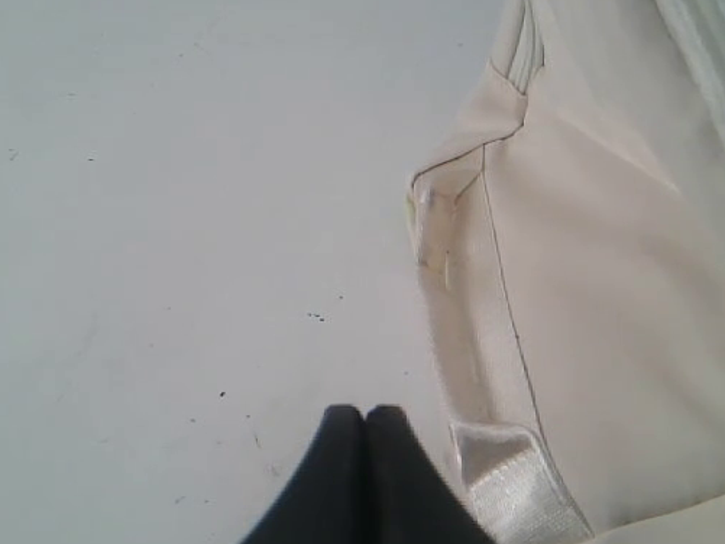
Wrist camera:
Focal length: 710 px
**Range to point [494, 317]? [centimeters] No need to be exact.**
27 centimeters

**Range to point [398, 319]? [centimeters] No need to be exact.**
32 centimeters

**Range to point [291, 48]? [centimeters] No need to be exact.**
52 centimeters

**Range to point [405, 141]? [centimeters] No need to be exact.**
42 centimeters

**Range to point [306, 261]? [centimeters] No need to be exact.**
35 centimeters

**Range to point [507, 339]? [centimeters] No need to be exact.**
26 centimeters

